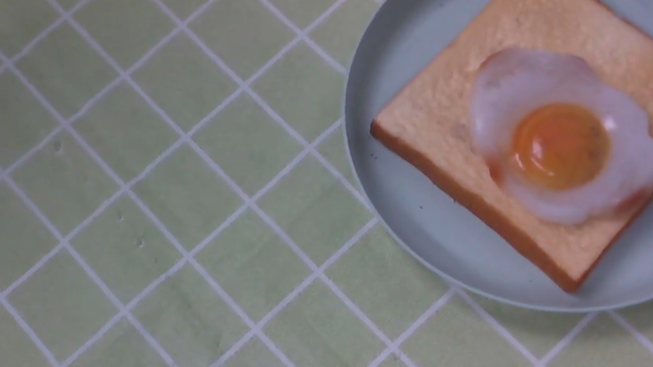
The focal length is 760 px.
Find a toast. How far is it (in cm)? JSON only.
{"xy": [543, 15], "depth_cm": 35.4}
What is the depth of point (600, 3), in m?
0.351
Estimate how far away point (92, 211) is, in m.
0.369
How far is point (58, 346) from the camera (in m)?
0.352
